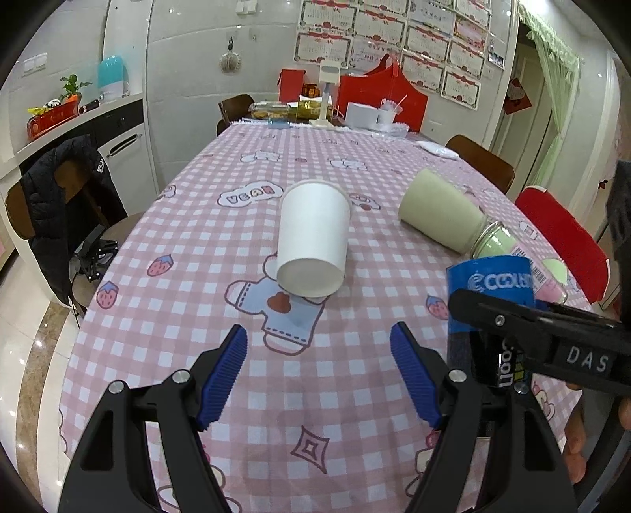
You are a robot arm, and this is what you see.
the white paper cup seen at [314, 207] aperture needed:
57 millimetres.
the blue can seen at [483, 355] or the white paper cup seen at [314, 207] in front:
The blue can.
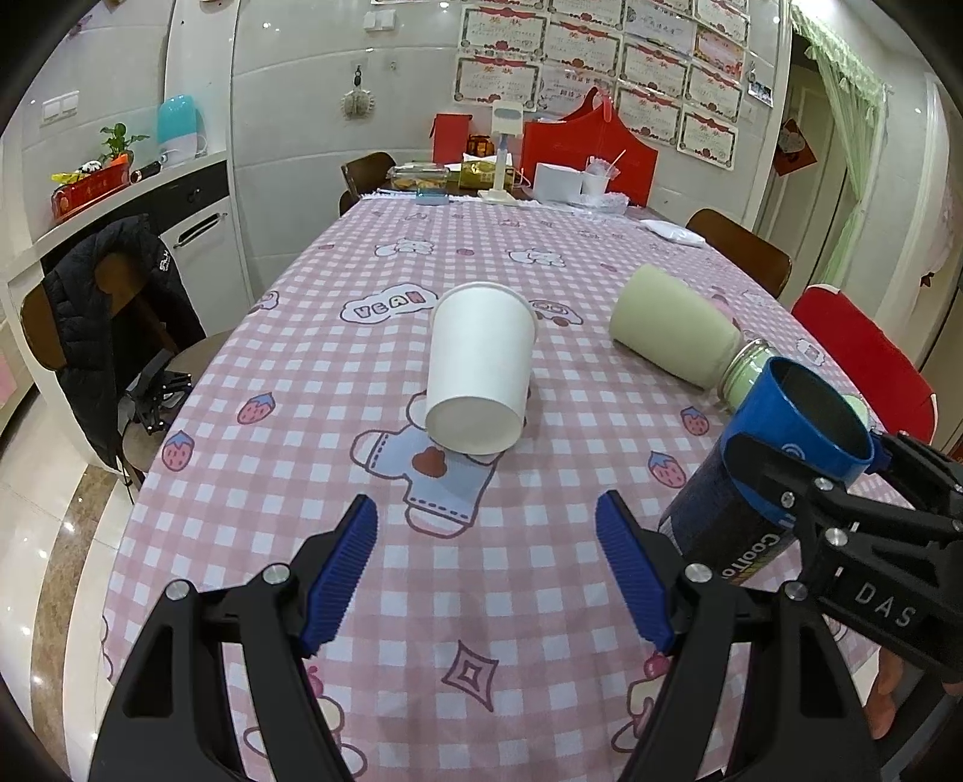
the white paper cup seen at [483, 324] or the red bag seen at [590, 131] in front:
The white paper cup.
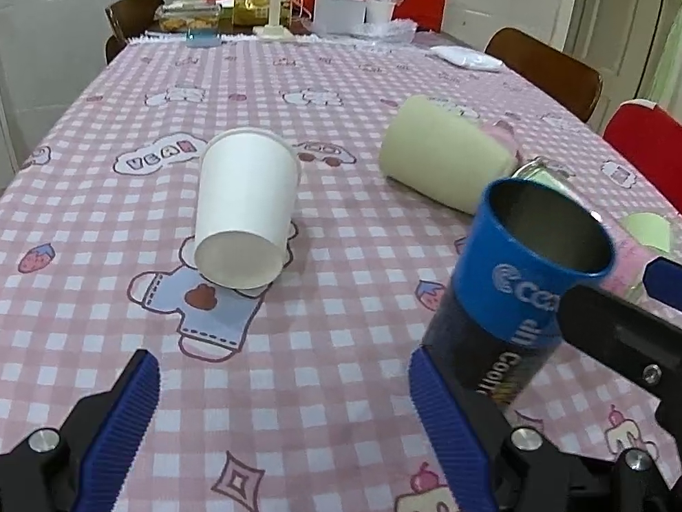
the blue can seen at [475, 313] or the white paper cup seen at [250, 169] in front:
The blue can.
